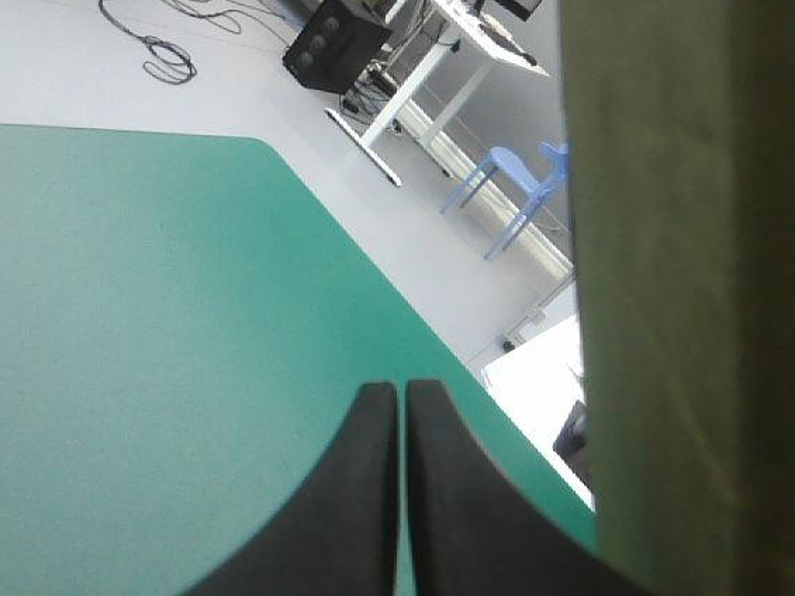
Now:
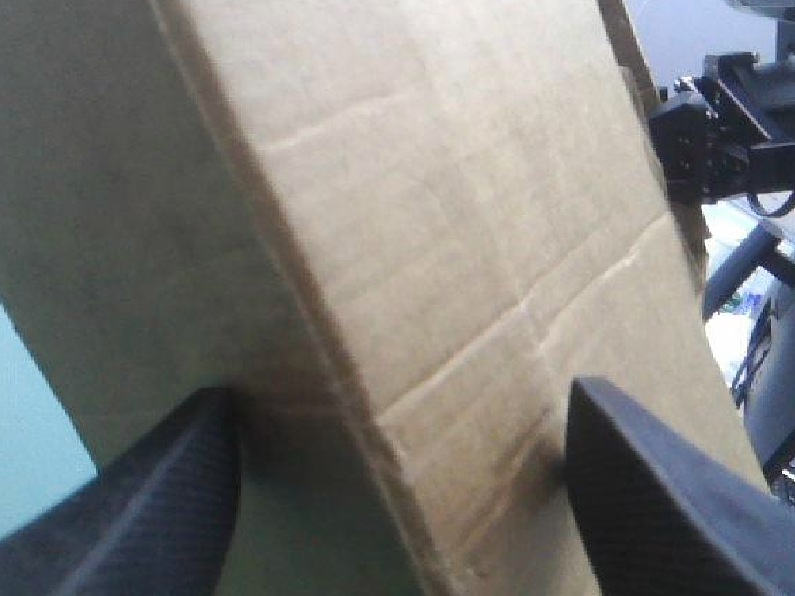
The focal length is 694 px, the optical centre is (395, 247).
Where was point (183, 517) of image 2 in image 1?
on the gripper
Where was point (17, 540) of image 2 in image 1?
on the gripper
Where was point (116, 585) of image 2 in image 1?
on the gripper
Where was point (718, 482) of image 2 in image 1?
on the gripper
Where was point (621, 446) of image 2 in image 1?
on the gripper
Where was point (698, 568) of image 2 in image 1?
on the gripper
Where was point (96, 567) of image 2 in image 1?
on the gripper
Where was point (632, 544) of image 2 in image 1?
on the gripper
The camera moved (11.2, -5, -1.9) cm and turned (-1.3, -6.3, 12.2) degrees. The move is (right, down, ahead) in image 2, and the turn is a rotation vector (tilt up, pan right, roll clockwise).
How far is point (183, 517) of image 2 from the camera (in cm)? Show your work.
Match in image 1: it moves with the camera, so can't triangulate
Depth by eye ≈ 9.3 cm
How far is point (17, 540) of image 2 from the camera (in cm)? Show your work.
Match in image 1: it moves with the camera, so can't triangulate
Depth by eye ≈ 7.4 cm
